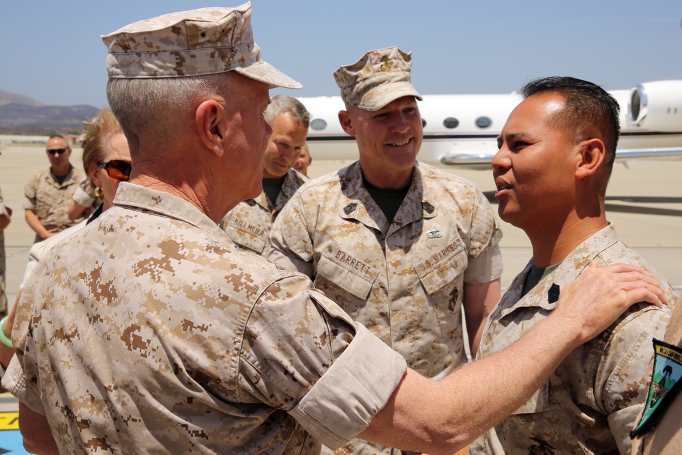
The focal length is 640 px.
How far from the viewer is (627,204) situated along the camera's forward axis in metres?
17.9

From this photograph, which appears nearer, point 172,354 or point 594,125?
point 172,354

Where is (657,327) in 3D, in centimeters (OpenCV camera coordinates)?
(80, 25, 162)

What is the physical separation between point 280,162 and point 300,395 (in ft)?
9.64

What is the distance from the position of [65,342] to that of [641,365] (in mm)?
1396

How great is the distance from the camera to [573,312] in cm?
167

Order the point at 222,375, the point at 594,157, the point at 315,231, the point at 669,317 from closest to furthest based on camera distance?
the point at 222,375 → the point at 669,317 → the point at 594,157 → the point at 315,231

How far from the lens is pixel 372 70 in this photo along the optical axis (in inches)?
132

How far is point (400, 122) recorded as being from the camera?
3277 mm

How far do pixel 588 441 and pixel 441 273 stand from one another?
1351 mm

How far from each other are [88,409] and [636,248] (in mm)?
11477

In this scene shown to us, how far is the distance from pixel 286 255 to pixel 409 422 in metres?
1.79

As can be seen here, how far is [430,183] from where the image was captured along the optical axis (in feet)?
10.7

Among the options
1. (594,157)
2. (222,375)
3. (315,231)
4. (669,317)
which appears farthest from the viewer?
(315,231)

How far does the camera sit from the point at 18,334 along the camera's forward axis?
5.34 ft

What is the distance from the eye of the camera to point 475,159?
19.3 metres

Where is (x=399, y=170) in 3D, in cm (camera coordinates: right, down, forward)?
(29, -28, 321)

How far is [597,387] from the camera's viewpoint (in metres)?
1.67

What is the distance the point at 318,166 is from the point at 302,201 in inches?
1194

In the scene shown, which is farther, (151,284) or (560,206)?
(560,206)

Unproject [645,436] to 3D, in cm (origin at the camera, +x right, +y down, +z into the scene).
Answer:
(56, 38, 118)

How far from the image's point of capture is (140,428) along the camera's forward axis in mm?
1396

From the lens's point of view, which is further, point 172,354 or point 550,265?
point 550,265
